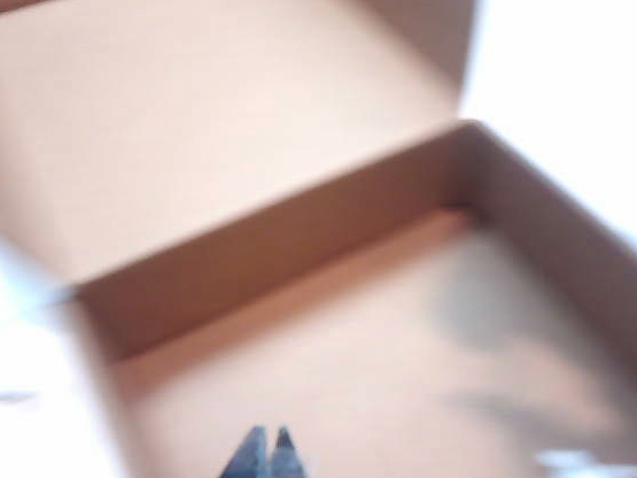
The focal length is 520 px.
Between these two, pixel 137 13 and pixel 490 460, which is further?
pixel 137 13

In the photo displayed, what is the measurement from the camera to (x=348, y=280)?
256 mm

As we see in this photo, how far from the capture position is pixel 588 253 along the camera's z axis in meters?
0.21

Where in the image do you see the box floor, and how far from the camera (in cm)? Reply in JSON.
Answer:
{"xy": [321, 351], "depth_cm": 23.5}

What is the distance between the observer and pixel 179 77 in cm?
25.3

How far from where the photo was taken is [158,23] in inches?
10.93

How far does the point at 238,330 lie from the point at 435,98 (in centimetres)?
14.3

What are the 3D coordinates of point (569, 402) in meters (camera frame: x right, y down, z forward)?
(0.107, 0.070, 0.222)

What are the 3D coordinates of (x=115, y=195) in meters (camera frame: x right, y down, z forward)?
(-0.082, -0.017, 0.211)

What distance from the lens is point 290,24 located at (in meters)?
0.28

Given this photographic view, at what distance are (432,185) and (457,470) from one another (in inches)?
5.11

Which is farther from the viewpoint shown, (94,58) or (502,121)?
(94,58)

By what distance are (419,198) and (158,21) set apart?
16.6 cm

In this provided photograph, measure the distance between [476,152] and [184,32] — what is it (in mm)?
162

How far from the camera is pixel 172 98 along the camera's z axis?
0.804 feet

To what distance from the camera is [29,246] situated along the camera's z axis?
0.19 meters

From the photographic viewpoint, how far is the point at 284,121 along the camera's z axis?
0.777 feet

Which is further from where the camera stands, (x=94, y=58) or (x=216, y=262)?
(x=94, y=58)
